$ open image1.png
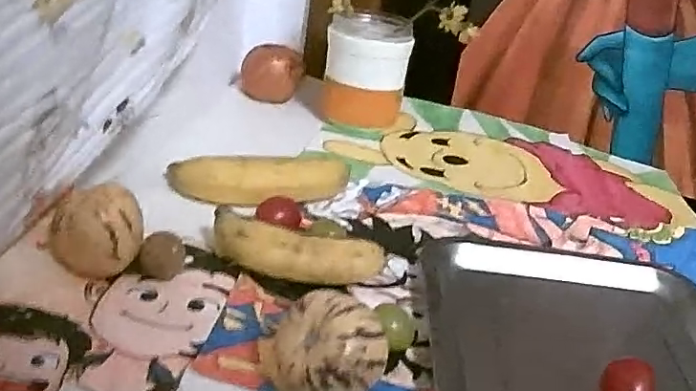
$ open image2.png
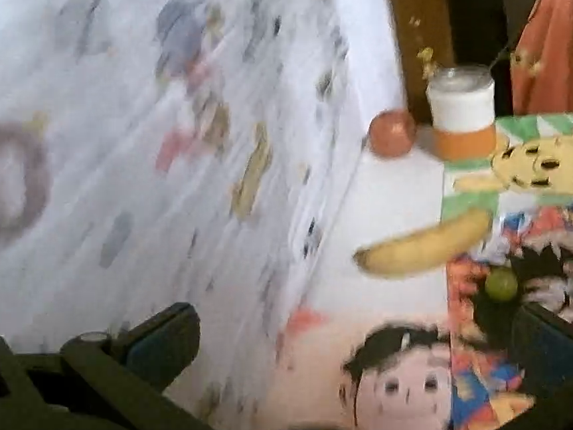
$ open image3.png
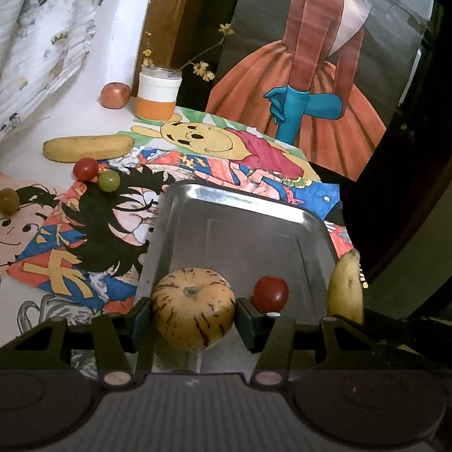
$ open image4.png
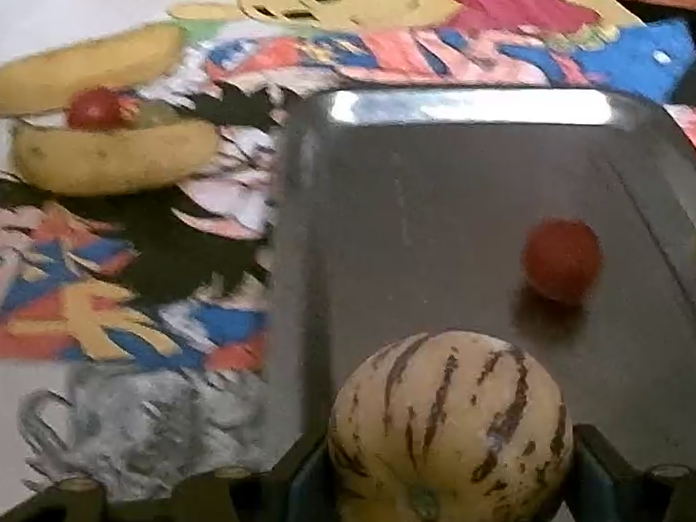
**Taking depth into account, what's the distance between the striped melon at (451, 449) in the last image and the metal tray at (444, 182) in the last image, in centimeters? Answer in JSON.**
{"result_cm": 22}

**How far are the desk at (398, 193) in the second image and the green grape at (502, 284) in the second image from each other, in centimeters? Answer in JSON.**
{"result_cm": 22}

